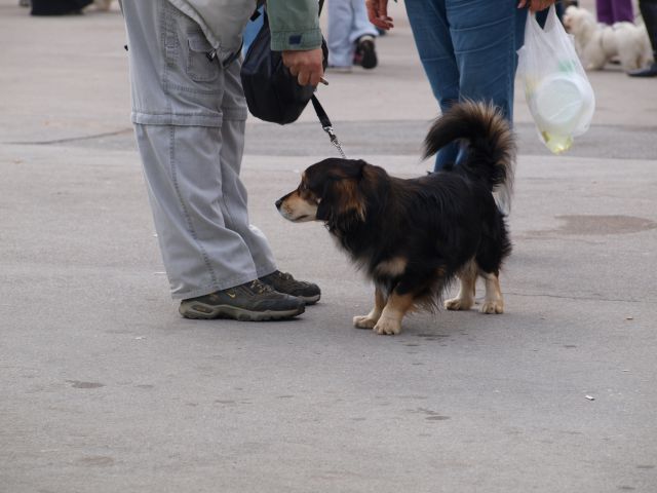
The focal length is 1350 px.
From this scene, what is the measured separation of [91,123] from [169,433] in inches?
290

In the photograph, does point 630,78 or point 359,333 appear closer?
point 359,333

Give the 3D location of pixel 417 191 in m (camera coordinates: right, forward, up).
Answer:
(0.33, 5.02, 0.20)

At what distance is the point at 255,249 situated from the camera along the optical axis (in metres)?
5.55

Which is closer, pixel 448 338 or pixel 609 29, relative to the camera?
pixel 448 338

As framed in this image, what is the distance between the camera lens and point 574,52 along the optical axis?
624 centimetres

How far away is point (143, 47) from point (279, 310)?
1.12 meters

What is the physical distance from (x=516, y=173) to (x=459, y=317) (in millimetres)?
3421

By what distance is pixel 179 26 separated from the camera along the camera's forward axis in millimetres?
4965

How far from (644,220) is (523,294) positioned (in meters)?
1.72

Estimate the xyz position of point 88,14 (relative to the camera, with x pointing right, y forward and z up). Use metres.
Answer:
(-3.84, 21.67, 3.71)

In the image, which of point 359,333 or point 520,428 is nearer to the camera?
point 520,428

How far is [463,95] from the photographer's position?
603 centimetres

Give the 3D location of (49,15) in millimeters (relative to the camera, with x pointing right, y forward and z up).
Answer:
(-4293, 20828, 3550)

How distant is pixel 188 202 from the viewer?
5.10 m

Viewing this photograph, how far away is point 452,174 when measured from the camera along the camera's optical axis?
522 cm

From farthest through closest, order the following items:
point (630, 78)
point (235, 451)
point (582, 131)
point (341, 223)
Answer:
point (630, 78)
point (582, 131)
point (341, 223)
point (235, 451)

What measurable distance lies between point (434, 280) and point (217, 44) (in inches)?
46.8

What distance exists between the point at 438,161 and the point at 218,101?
1.42 m

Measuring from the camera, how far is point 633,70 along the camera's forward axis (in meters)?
15.0

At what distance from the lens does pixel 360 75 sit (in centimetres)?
1469

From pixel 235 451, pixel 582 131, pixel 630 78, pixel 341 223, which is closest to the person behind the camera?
pixel 235 451

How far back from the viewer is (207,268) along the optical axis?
5.20 m
